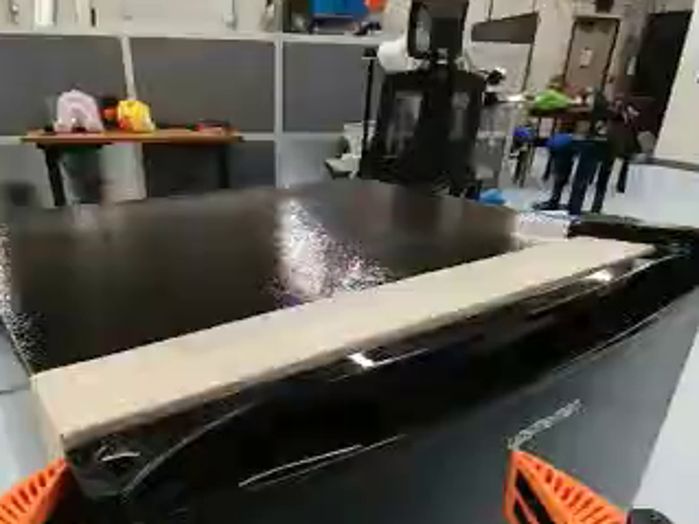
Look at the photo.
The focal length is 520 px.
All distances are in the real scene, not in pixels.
How far apart, point to point, are the spot at pixel (58, 29) and the spot at pixel (491, 435)? Answer in a sentence.
Taking depth into account, the spot at pixel (58, 29) and the spot at pixel (491, 435) are 123.1 inches apart.
Please report the distance between the lens and the spot at pixel (88, 376). Answer in a sentence.
The spot at pixel (88, 376) has a depth from the camera of 7.1 inches.
The spot at pixel (377, 150) and the spot at pixel (88, 376): distance? Answer in a sentence.
The segment joining the spot at pixel (377, 150) and the spot at pixel (88, 376) has a length of 74.6 inches.
Q: distance between the spot at pixel (448, 327) and the spot at pixel (347, 490)? Answer in a sentence.
The distance from the spot at pixel (448, 327) to the spot at pixel (347, 490) is 3.6 inches.
Give the depth of the spot at pixel (487, 406) relative to the camera. Answer in a sentence.
Looking through the camera, the spot at pixel (487, 406) is about 9.4 inches away.
What depth would a depth sensor at the camera report for the spot at pixel (377, 150)? Answer in a sentence.
In camera coordinates, the spot at pixel (377, 150) has a depth of 79.3 inches.
Depth ordering question: the spot at pixel (448, 327) in front of the spot at pixel (58, 29) relative to the camera? (yes/no)
yes
What is the distance between the camera and the spot at pixel (347, 490)? Answer in a sentence.
The depth at the spot at pixel (347, 490) is 7.4 inches.
